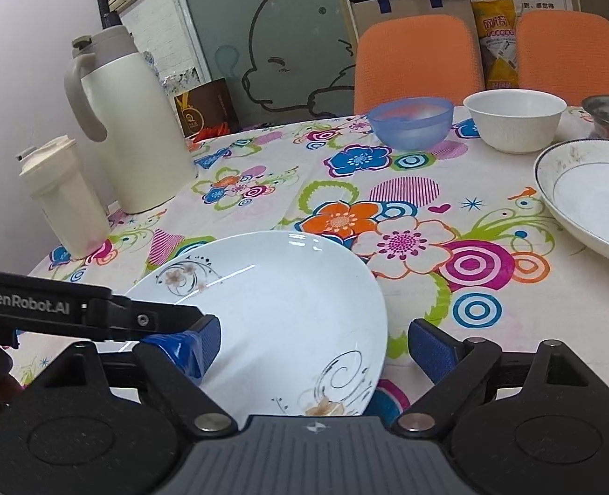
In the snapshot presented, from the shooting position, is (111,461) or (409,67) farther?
(409,67)

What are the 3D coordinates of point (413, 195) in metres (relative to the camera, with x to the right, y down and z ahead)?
(0.092, -0.044, 0.282)

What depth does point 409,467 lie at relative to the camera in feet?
0.147

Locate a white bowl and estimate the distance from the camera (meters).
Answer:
[516,125], 0.258 meters

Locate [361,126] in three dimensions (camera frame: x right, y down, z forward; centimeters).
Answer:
(8.0, -17.3, 47.2)

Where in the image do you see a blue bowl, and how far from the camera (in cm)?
(411, 123), 31.3 cm

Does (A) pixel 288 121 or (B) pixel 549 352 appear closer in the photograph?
(B) pixel 549 352

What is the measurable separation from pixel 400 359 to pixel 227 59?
1.766 m

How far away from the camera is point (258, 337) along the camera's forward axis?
17.3 cm

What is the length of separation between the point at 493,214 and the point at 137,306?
0.235 m

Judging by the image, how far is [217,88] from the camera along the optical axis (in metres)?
1.549

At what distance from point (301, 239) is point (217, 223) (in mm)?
176

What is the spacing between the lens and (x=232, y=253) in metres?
0.207

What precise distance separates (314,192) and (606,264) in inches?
10.23

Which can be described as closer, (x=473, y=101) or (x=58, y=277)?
(x=473, y=101)

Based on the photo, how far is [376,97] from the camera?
34.03 inches

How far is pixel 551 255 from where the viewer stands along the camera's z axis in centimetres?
17.8

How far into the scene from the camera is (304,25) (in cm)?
129.7

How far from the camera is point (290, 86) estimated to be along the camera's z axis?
4.982ft
